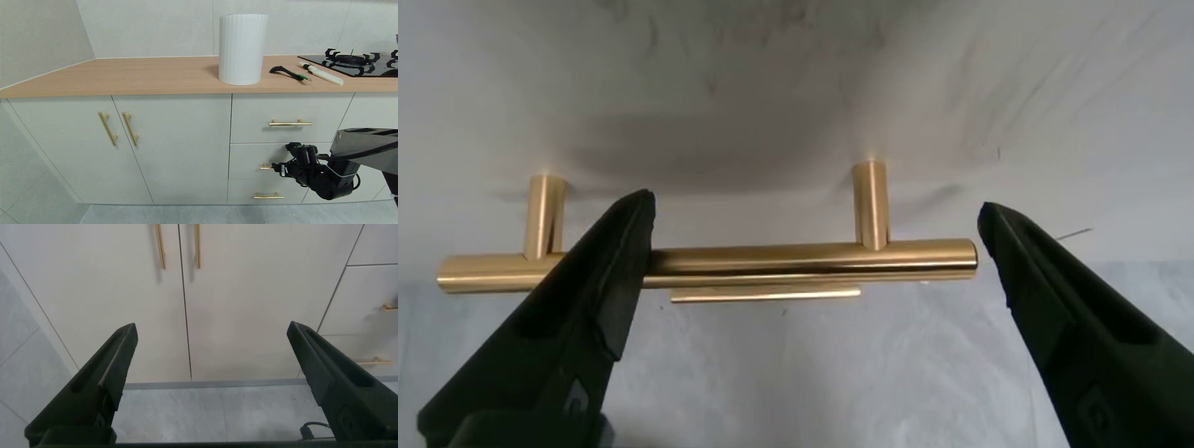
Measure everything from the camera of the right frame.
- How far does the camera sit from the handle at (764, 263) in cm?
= 12.9
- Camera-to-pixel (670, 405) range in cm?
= 52.4
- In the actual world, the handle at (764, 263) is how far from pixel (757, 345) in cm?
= 40.6
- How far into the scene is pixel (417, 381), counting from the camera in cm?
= 51.2
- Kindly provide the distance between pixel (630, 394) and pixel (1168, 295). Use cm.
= 66.2
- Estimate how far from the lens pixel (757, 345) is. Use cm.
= 51.1
